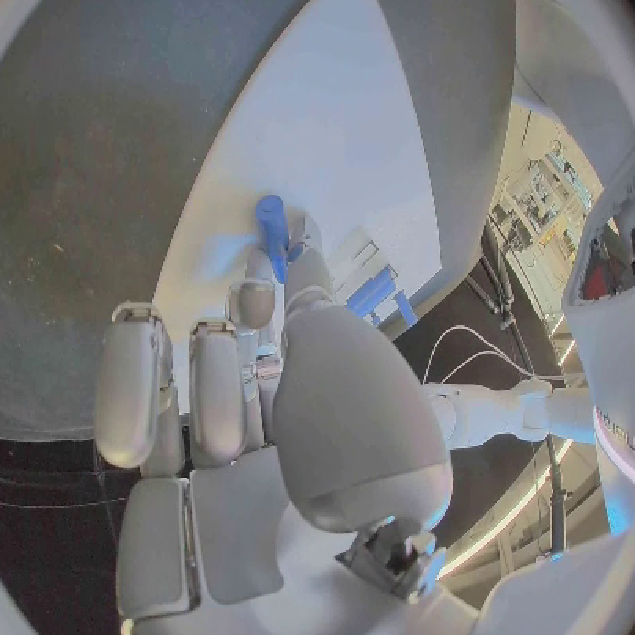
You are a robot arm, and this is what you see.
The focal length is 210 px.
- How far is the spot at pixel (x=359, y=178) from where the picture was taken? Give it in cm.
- About 11.8 centimetres.
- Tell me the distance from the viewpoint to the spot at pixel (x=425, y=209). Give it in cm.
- About 18.2 centimetres.
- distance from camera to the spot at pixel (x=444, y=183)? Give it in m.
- About 0.166 metres.
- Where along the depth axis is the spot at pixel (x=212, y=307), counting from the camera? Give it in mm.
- About 137 millimetres.
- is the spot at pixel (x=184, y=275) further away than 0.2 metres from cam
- No.
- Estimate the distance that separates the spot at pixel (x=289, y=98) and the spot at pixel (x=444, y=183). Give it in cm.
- About 16.6 centimetres.
